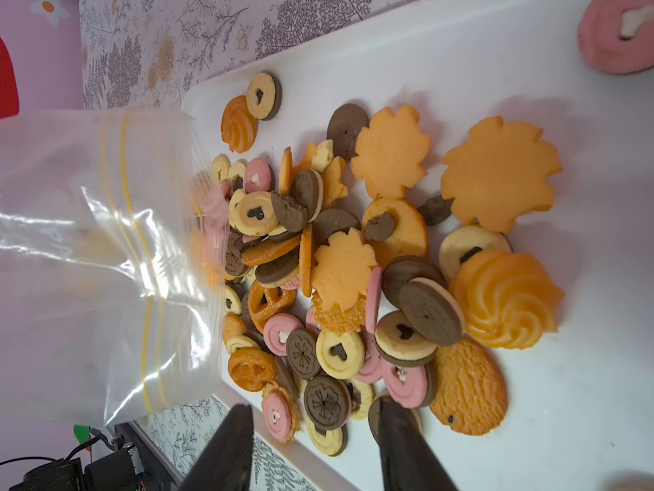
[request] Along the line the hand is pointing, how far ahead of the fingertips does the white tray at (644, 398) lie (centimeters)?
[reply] Approximately 2.0 centimeters.
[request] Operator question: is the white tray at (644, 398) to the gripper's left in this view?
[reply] No.
